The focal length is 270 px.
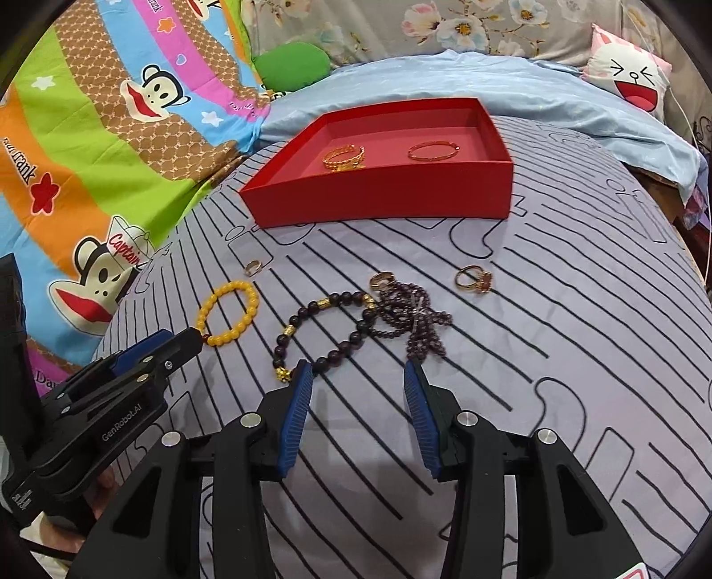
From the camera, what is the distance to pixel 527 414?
0.11 m

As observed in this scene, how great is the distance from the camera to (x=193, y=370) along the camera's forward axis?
0.18 metres

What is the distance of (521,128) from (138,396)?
0.50m

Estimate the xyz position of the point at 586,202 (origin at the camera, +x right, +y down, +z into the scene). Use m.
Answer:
(0.211, -0.089, 0.177)

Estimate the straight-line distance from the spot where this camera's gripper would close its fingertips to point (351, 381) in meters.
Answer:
0.02

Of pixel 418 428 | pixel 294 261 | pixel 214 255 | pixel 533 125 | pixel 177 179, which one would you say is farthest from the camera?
pixel 177 179

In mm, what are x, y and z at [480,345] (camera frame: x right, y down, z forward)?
(67, 25, 139)

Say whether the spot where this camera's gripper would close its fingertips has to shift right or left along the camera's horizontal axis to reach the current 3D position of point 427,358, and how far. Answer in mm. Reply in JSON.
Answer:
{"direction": "right", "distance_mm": 37}

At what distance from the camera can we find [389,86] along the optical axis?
0.50m

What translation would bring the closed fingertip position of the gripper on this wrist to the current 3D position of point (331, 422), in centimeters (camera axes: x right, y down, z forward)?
(-1.5, 2.9, 0.7)

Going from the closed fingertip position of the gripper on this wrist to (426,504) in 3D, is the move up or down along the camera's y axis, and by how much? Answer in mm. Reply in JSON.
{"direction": "down", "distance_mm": 56}

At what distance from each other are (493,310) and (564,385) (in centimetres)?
6.3

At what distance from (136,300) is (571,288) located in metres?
0.45

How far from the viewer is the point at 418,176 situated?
0.597 feet

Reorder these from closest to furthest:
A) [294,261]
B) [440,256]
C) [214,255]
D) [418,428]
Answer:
[418,428], [440,256], [294,261], [214,255]

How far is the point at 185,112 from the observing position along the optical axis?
0.43 meters

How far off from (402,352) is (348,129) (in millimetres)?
374

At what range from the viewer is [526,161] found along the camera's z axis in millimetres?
236

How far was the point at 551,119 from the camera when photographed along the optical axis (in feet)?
1.14

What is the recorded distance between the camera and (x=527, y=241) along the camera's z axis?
0.17m

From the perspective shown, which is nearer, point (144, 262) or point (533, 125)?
point (533, 125)

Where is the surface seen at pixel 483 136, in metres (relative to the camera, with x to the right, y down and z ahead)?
(0.152, -0.197, 0.265)

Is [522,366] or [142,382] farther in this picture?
[522,366]

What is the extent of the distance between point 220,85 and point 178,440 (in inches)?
34.86

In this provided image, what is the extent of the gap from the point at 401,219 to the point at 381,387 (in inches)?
5.48

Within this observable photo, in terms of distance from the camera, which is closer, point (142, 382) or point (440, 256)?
point (142, 382)

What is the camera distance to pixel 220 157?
46.1cm
